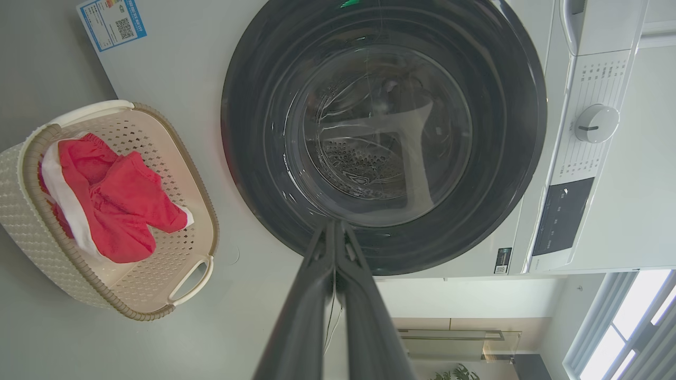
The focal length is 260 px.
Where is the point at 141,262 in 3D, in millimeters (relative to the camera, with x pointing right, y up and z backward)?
(-346, -101, -448)

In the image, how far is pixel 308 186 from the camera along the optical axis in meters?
0.473

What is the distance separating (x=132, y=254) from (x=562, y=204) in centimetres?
65.5

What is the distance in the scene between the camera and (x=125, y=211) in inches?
14.57

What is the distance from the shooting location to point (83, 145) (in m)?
0.345

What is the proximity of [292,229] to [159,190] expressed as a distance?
0.743ft

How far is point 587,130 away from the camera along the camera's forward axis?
1.079 feet

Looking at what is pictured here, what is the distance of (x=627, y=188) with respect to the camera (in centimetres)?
37.1

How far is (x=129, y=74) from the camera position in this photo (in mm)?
383

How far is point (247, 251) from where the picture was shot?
53.5 cm

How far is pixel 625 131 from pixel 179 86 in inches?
25.07

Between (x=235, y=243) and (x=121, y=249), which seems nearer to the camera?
(x=121, y=249)

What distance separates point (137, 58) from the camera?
1.217 feet

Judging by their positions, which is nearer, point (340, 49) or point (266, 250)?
point (340, 49)

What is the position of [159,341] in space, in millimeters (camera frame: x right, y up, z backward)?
(-365, -281, -519)

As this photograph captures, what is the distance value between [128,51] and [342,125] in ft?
1.116

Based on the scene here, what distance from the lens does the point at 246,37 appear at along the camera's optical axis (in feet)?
1.065

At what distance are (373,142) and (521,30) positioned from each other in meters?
0.240

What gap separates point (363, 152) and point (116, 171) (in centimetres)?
38.0

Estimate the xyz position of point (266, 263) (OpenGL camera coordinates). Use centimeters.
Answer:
(-15.0, -12.5, -54.8)
